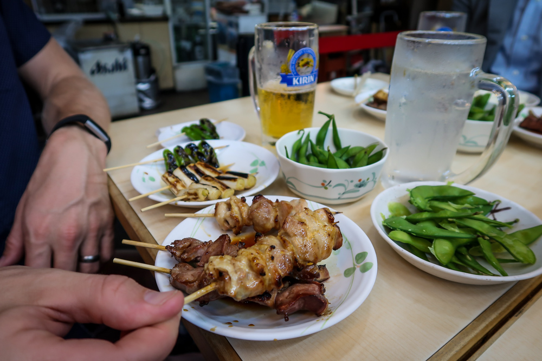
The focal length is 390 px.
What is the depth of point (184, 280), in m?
0.276
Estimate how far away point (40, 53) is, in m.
0.559
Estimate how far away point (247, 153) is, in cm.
47.3
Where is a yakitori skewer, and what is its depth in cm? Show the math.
Pixel: (152, 162)
Opposite edges: (102, 169), (228, 145)
Size in pixels = √((228 - 102)² + (169 - 145)²) = 128 px
Real size ≈ 14.7 cm
Depth = focal length · real size / size in pixels = 390 · 14.7 / 128 = 44.8 cm
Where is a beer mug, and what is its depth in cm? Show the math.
Pixel: (440, 106)
Opposite edges: (426, 180), (453, 33)
Size in pixels = √((453 - 426)² + (180 - 33)²) = 149 px
Real size ≈ 15.0 cm
Depth = focal length · real size / size in pixels = 390 · 15.0 / 149 = 39.3 cm
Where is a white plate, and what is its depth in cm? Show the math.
Pixel: (268, 317)
Opposite edges: (162, 291), (375, 278)
Size in pixels = √((375 - 162)² + (291 - 278)²) = 213 px
Real size ≈ 15.3 cm
Depth = focal length · real size / size in pixels = 390 · 15.3 / 213 = 28.0 cm
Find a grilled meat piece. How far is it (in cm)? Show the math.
Pixel: (276, 255)
Opposite edges: (217, 288), (336, 224)
Size in pixels = √((336 - 217)² + (288 - 224)²) = 135 px
Real size ≈ 10.0 cm
Depth = focal length · real size / size in pixels = 390 · 10.0 / 135 = 28.9 cm
